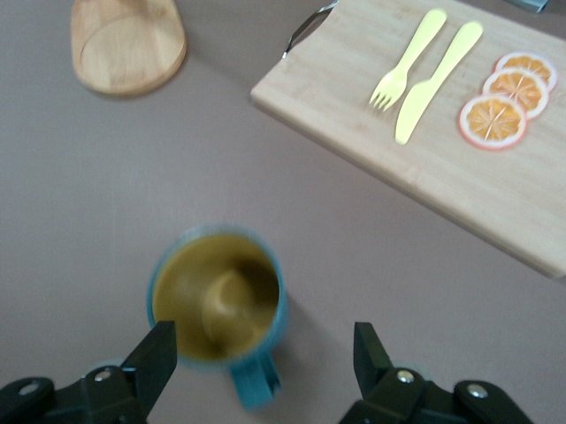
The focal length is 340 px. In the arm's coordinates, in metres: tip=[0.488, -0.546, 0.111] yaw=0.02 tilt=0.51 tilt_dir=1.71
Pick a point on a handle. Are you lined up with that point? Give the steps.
Handle: at (256, 379)
Going straight down, the gripper lands at: (283, 353)
Error right in the picture ≈ -0.013 m
Error up in the picture ≈ -0.018 m
Picture right, in the arm's axes = (cos(yaw), sin(yaw)) = (cos(0.02), sin(0.02)) = (1.000, 0.020)
Picture up, in the arm's axes = (-sin(yaw), cos(yaw)) = (-0.020, 1.000)
Move = error right * picture right + error up * picture up = -0.013 * (1.000, 0.020) + (-0.018) * (-0.020, 1.000) = (-0.013, -0.018) m
New position = tip + move = (0.488, -0.546) + (-0.013, -0.018) = (0.475, -0.564) m
Length of the move = sqrt((-0.013)^2 + (-0.018)^2) = 0.022 m
Lined up (within 0.02 m)? 0.022 >= 0.02, so no
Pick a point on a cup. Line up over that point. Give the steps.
Cup: at (217, 282)
Going straight down, the gripper lands at: (283, 353)
Error right in the picture ≈ -0.045 m
Error up in the picture ≈ 0.049 m
Picture right, in the arm's axes = (cos(yaw), sin(yaw)) = (cos(0.02), sin(0.02)) = (1.000, 0.020)
Picture up, in the arm's axes = (-sin(yaw), cos(yaw)) = (-0.020, 1.000)
Move = error right * picture right + error up * picture up = -0.045 * (1.000, 0.020) + 0.049 * (-0.020, 1.000) = (-0.046, 0.048) m
New position = tip + move = (0.488, -0.546) + (-0.046, 0.048) = (0.442, -0.498) m
Length of the move = sqrt((-0.046)^2 + 0.048^2) = 0.066 m
Lined up before moving (within 0.02 m)? 0.066 >= 0.02, so no
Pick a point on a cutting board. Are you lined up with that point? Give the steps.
Cutting board: at (506, 194)
Going straight down, the gripper lands at: (283, 353)
Error right in the picture ≈ 0.197 m
Error up in the picture ≈ 0.123 m
Picture right, in the arm's axes = (cos(yaw), sin(yaw)) = (cos(0.02), sin(0.02)) = (1.000, 0.020)
Picture up, in the arm's axes = (-sin(yaw), cos(yaw)) = (-0.020, 1.000)
Move = error right * picture right + error up * picture up = 0.197 * (1.000, 0.020) + 0.123 * (-0.020, 1.000) = (0.195, 0.127) m
New position = tip + move = (0.488, -0.546) + (0.195, 0.127) = (0.683, -0.419) m
Length of the move = sqrt(0.195^2 + 0.127^2) = 0.233 m
Lined up (within 0.02 m)? 0.233 >= 0.02, so no
